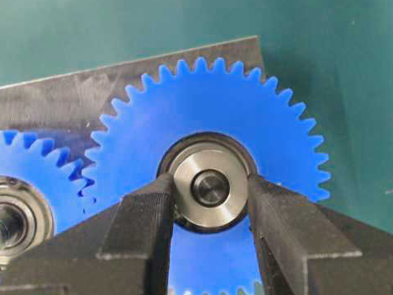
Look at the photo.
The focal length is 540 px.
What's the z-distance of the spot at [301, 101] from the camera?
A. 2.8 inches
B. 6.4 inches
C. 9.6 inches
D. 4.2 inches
C

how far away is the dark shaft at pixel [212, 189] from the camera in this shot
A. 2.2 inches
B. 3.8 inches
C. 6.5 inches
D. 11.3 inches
C

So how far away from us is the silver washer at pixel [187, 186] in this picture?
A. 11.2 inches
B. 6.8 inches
B

